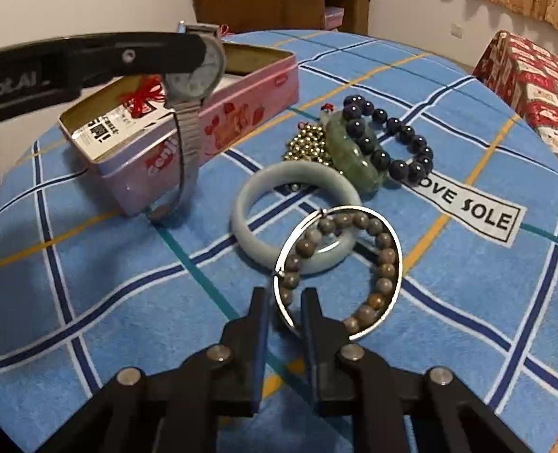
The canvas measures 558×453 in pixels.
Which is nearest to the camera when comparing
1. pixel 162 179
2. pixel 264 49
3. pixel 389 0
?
pixel 162 179

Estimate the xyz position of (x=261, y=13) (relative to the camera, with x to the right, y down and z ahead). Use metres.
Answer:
(-0.075, -0.935, 1.034)

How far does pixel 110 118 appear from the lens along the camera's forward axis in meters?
0.261

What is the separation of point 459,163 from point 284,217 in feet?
0.465

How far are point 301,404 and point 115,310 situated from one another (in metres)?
0.102

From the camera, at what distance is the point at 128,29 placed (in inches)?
37.08

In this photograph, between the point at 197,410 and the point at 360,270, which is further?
the point at 360,270

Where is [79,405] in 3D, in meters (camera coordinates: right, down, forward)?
(-0.094, 0.085, 0.095)

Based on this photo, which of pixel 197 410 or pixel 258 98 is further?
pixel 258 98

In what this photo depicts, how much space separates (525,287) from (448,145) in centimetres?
13.3

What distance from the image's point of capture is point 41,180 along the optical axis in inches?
8.11

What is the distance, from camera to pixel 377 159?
174 millimetres

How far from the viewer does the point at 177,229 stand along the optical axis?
172mm

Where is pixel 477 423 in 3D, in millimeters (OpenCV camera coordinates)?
(49, 50, 48)

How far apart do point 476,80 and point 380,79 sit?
0.147 meters

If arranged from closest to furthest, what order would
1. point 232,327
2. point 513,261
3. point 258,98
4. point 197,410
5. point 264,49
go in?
1. point 197,410
2. point 232,327
3. point 513,261
4. point 258,98
5. point 264,49

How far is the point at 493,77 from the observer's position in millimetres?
740

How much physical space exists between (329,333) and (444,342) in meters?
0.063

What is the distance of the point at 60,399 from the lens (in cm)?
9.5

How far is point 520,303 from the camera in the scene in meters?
0.110

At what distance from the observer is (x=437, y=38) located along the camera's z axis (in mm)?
1555

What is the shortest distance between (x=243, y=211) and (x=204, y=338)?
2.83 inches

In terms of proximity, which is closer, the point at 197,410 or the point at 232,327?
the point at 197,410
